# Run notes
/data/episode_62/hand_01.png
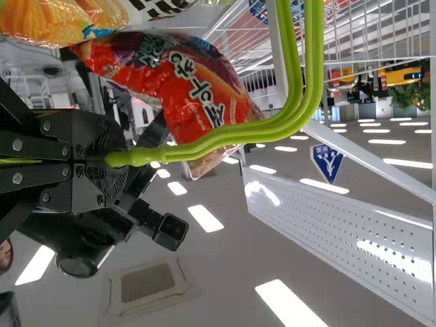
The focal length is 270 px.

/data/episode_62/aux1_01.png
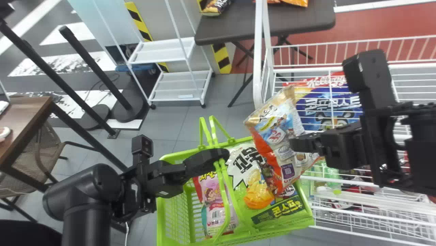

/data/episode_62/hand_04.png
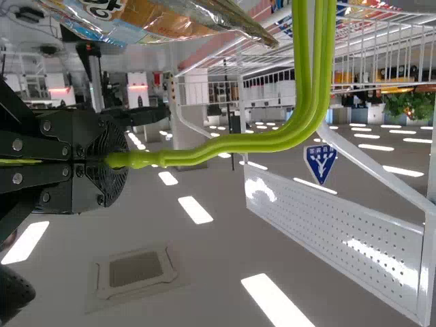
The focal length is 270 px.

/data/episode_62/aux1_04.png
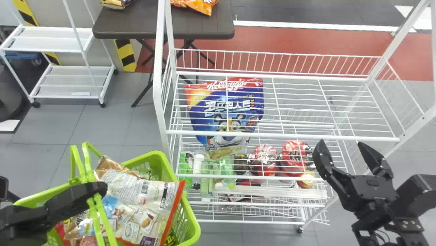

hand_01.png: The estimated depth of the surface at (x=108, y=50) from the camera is 0.289 meters.
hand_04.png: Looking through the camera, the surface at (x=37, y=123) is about 0.128 meters away.
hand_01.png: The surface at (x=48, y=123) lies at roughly 0.125 meters from the camera.
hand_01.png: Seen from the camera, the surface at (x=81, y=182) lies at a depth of 0.144 meters.
